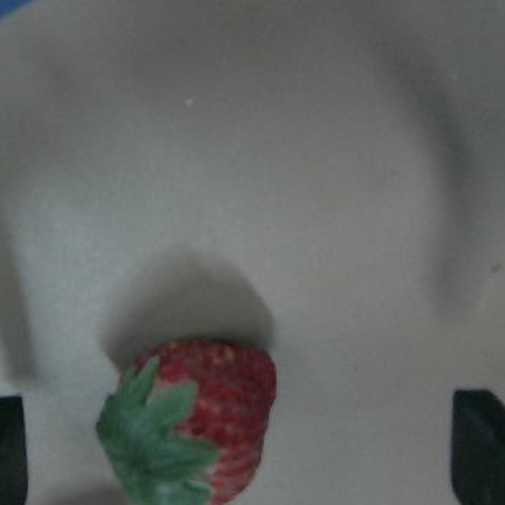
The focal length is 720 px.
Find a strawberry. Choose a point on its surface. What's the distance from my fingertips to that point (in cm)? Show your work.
Where the fingertips would meet: pixel (234, 411), depth ≈ 16.0 cm
Strawberry: pixel (182, 428), depth ≈ 13.0 cm
Forward = object depth - fingertip depth = 13.0 - 16.0 = -3.0 cm
Right of the fingertips ≈ -1.2 cm
Down from the fingertips ≈ -0.8 cm
Straight-line distance = √(forward² + right² + down²) = √((-3.0)² + (-1.2)² + (-0.8)²) = 3.3 cm
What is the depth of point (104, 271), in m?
0.143
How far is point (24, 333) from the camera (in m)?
0.146
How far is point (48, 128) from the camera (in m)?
0.127
